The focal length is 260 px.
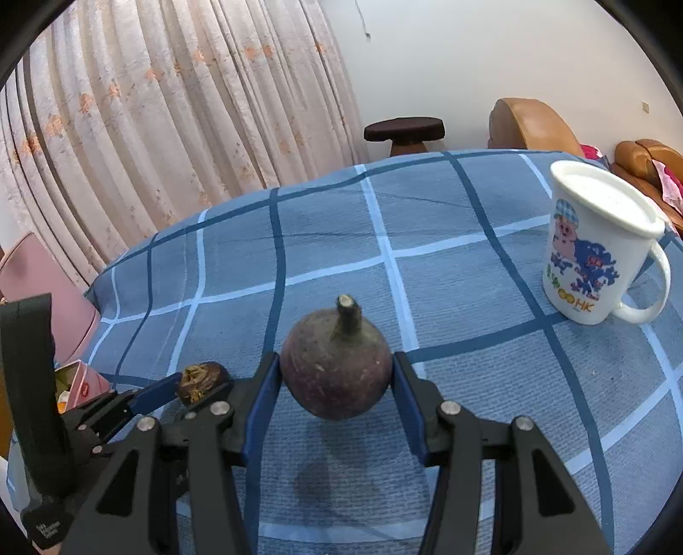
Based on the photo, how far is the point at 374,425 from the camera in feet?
0.437

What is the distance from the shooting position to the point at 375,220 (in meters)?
0.250

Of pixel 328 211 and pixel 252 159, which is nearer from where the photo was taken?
pixel 328 211

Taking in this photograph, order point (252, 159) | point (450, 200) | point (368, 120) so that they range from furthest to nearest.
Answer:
1. point (368, 120)
2. point (252, 159)
3. point (450, 200)

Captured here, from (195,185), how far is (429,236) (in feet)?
3.826

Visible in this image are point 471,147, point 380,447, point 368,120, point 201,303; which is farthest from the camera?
point 368,120

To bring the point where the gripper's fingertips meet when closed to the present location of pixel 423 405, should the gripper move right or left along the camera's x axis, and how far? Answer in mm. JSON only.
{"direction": "right", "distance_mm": 29}

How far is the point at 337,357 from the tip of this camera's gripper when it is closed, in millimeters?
36

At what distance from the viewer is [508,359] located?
5.31 inches

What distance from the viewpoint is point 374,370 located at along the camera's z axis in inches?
3.87

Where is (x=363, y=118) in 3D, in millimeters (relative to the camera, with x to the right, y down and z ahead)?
(269, -1586, 2002)

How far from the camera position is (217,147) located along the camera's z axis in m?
1.086

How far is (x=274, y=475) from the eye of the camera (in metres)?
0.123

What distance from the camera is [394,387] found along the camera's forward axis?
0.348ft

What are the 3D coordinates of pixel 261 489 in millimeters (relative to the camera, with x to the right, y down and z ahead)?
(-42, 116, 117)

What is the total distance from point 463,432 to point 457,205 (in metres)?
0.226

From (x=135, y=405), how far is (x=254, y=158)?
54.94 inches

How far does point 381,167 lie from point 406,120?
1.968 m

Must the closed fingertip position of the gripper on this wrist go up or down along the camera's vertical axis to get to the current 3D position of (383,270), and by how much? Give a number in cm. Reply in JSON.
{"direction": "up", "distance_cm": 5.5}

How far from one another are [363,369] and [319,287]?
0.142 m

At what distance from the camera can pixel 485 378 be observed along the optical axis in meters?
0.132

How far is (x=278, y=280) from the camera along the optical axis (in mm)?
254

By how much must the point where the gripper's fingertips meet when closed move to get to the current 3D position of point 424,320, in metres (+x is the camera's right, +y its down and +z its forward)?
(0.063, -0.017, 0.046)

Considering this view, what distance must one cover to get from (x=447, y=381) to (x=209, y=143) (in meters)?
1.380

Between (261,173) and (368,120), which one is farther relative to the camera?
(368,120)

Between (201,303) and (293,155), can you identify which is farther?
(293,155)

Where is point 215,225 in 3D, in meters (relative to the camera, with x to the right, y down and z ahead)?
(-0.144, -0.082, 0.290)
